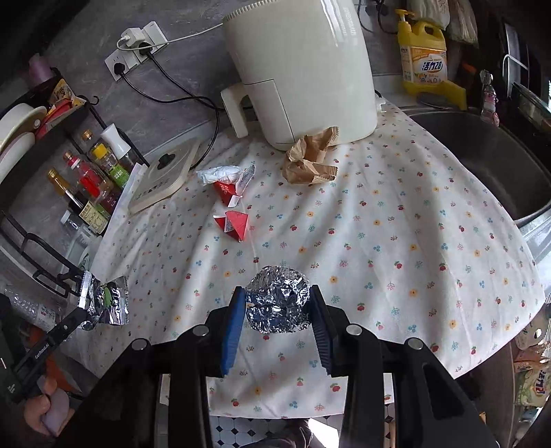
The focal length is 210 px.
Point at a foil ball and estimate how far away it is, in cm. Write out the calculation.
Position in the image: (277, 302)
Opposite edges: (278, 265), (278, 333)
Apparent span = 333 - 265 = 68 px
Real span: about 3.9 cm
Depth = focal length * real span / apparent span = 210 * 3.9 / 68 = 12.0 cm
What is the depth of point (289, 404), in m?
0.134
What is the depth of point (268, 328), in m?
0.112
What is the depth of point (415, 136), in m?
0.246
